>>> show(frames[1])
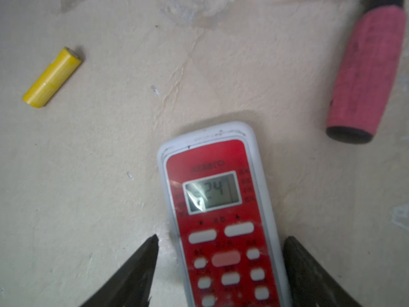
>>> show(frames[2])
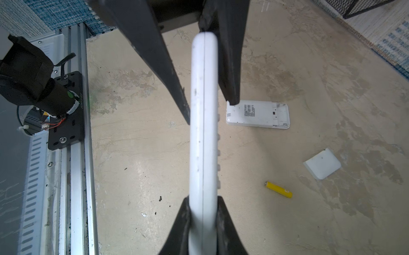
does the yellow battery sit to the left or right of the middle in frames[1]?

left

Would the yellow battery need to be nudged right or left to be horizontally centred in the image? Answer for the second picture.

left

